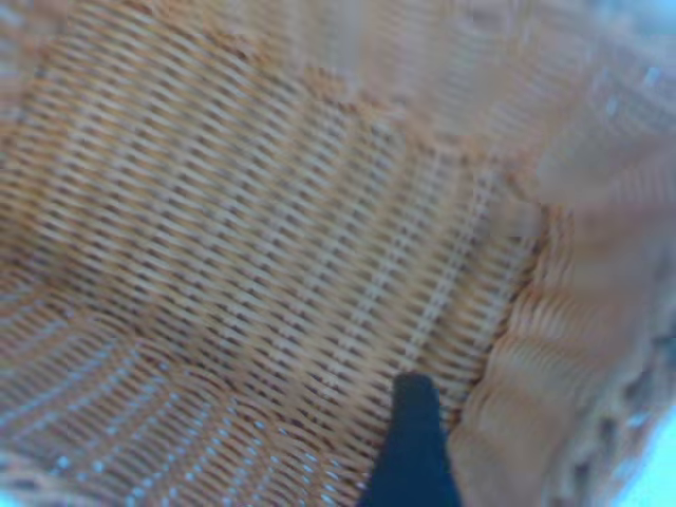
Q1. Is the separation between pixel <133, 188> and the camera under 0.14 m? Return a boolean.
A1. False

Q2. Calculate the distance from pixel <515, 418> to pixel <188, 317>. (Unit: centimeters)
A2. Approximately 13.2 cm.

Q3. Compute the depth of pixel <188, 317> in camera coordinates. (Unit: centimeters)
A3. Approximately 26.1 cm.

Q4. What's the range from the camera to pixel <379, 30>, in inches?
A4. Approximately 8.3 in.

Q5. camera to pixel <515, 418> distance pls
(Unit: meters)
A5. Approximately 0.205 m.

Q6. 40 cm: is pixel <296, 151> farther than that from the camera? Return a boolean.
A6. False

